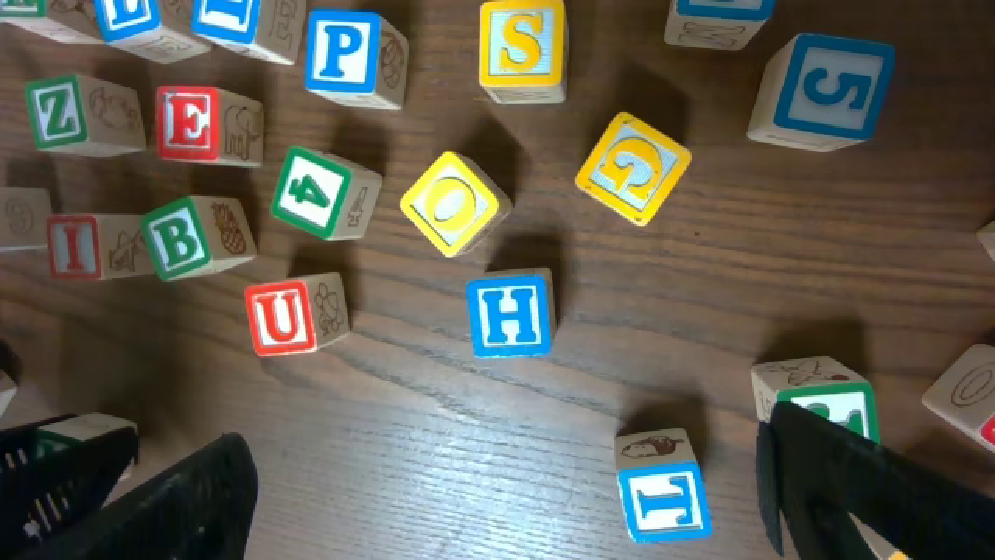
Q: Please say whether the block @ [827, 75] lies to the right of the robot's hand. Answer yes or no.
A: Yes.
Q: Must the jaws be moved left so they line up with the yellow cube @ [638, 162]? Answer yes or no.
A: No.
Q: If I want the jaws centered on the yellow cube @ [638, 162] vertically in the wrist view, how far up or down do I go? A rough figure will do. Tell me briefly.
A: Estimate: 0.03 meters up.
